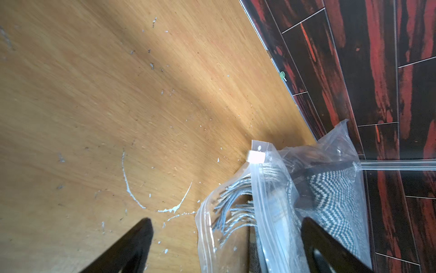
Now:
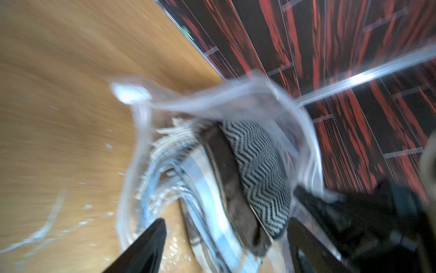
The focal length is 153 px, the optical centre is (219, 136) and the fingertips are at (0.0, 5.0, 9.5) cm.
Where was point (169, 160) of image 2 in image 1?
[256, 190]
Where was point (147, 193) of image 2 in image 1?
[227, 203]
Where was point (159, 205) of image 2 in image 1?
[236, 222]
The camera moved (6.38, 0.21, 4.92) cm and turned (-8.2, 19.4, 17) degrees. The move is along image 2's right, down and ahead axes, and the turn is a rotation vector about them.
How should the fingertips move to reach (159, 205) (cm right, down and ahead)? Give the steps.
In image 1: (236, 222)
Lens distortion: small
Without the rotation = (236, 222) rotated by (8.2, -19.4, -17) degrees = (205, 194)
Parallax in x = 205 - 159 = 46 px
Pixels from centre = 205 - 219 = -14 px
Depth = (focal length * move right - pixels from centre * move ahead) / parallax = (153 * 6.38 - (-14) * 4.92) / 46 = (976.14 - (-68.88)) / 46 = 1045.02 / 46 = 22.7 cm
Right of the camera ≈ -8.9 cm
Down from the camera ≈ 9.6 cm
Offset = (right, down, depth) - fingertips = (-8.9, 9.6, 22.7) - (0.0, 5.0, 9.5) = (-8.9, 4.6, 13.2) cm
Would the fingertips close on that exact spot? no
